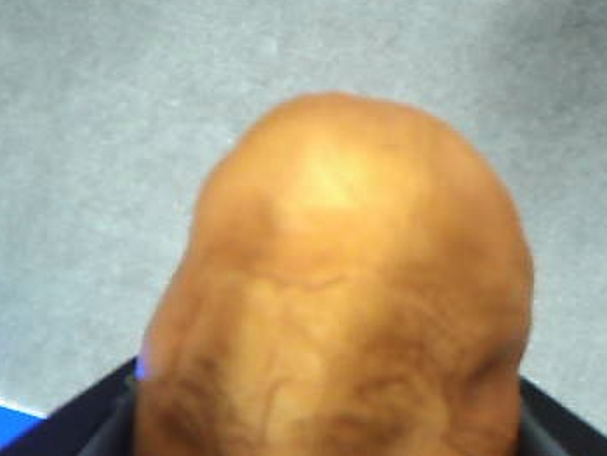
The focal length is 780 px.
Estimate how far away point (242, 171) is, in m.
0.097
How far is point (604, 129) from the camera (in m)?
0.294
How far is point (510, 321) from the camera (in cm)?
9.8
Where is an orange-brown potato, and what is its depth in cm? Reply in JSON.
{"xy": [336, 263], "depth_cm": 8.9}
